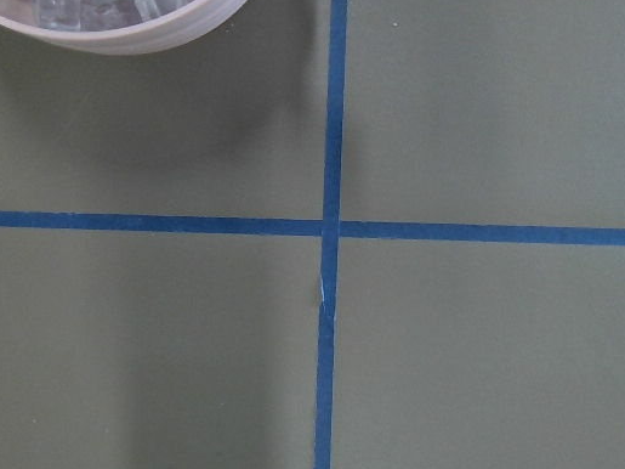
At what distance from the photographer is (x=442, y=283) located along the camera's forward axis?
1.101 feet

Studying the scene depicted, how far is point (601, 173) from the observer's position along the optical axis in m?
0.34

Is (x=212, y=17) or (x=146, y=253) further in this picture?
(x=146, y=253)

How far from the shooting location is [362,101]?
0.34m

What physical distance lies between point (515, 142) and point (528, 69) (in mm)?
44

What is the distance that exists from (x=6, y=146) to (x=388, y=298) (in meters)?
0.26

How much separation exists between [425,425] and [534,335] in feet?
0.28

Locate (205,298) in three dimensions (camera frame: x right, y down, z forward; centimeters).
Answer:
(-6.5, 3.9, 34.0)

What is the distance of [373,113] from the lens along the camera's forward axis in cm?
34.1

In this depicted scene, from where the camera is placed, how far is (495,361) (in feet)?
1.09

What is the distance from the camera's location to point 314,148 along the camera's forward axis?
0.34 meters

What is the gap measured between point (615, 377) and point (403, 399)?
0.12 meters

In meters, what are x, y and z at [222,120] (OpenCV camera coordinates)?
(-0.055, -0.069, 0.344)

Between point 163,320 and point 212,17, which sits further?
point 163,320

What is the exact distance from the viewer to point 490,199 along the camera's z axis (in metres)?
0.34

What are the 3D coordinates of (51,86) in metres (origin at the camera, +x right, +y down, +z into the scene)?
(-0.162, -0.092, 0.349)

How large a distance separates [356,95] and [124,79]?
0.14 metres

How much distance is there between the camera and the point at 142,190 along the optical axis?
344 millimetres

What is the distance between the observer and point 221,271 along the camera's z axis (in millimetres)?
341

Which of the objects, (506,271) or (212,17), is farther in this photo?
(506,271)

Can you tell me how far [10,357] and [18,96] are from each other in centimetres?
16.3
